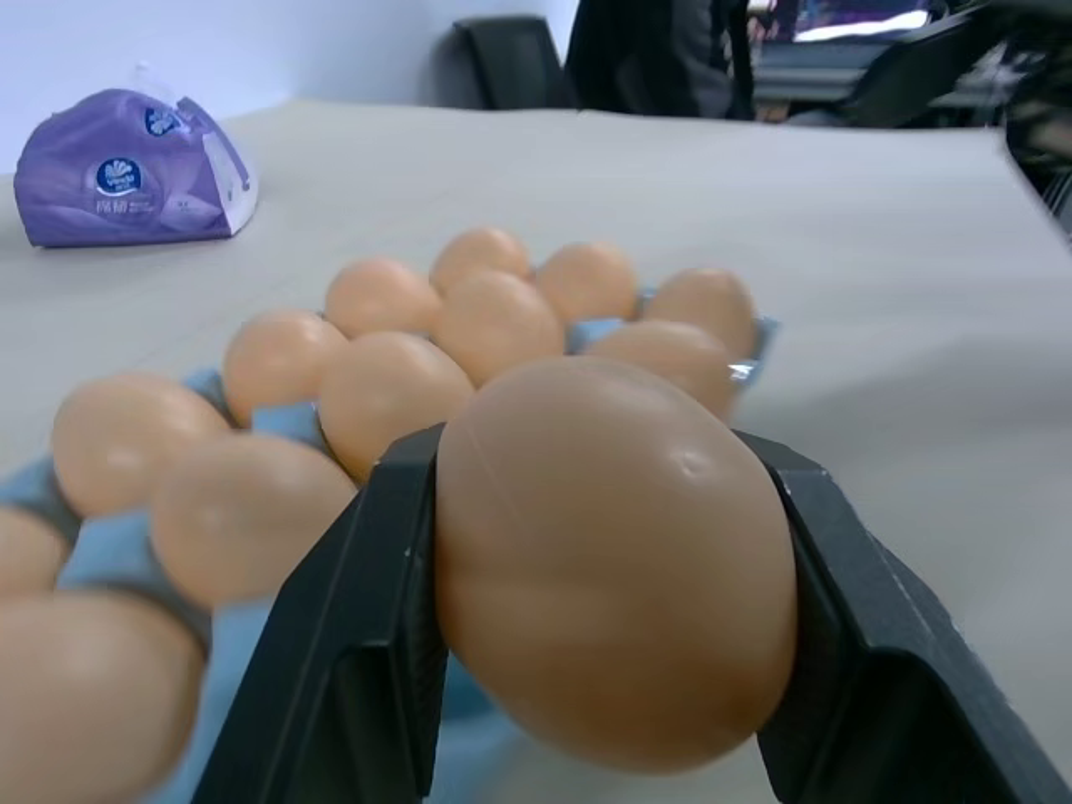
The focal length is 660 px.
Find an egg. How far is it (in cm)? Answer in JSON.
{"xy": [615, 577], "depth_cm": 6.4}
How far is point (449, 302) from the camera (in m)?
0.200
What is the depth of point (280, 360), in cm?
17.2
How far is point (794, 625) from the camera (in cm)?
6.6
